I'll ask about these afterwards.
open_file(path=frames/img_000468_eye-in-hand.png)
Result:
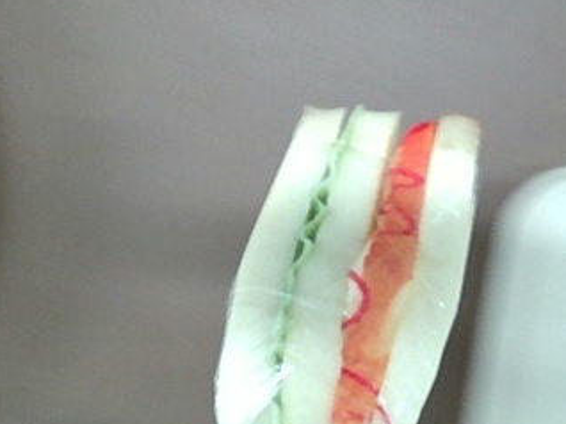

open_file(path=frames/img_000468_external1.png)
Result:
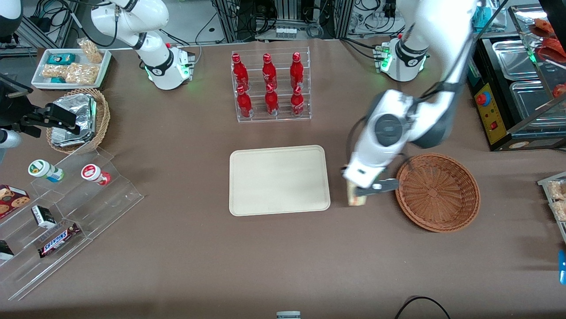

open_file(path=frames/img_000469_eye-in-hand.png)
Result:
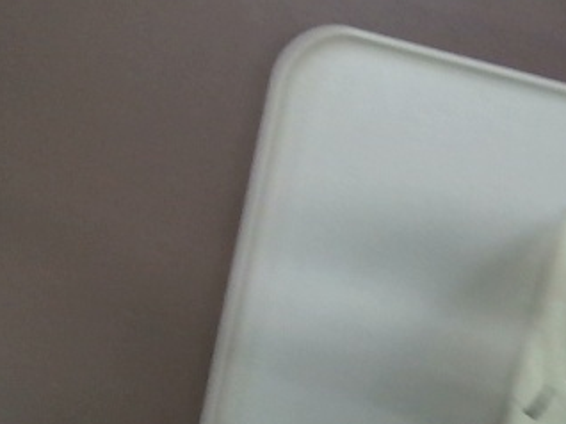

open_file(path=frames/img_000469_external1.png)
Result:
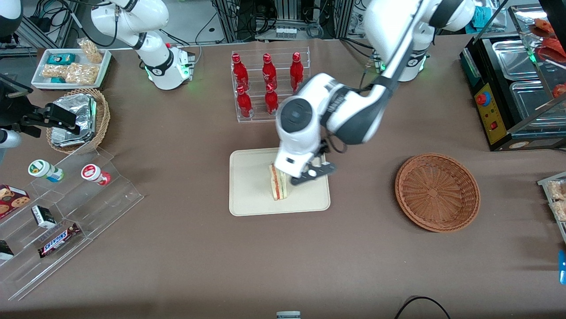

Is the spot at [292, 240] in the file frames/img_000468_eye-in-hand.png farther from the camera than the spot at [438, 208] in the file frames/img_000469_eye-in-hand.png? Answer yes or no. No.
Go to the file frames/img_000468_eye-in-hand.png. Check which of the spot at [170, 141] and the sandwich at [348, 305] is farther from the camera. The spot at [170, 141].
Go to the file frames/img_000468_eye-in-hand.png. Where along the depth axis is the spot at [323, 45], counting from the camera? 11.8 inches.
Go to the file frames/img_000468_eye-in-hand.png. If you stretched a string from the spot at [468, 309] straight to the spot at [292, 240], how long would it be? 7.2 inches.
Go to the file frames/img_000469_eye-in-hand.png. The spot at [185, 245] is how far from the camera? 15.6 inches.
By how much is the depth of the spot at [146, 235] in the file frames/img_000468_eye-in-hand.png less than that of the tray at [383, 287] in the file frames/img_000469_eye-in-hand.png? 1.9 inches.
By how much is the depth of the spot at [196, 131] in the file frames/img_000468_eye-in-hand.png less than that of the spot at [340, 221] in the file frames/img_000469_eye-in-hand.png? 2.3 inches.
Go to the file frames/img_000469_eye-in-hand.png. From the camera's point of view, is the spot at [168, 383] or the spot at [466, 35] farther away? The spot at [168, 383].
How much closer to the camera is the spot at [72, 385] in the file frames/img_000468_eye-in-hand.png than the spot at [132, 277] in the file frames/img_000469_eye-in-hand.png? 2.8 inches.
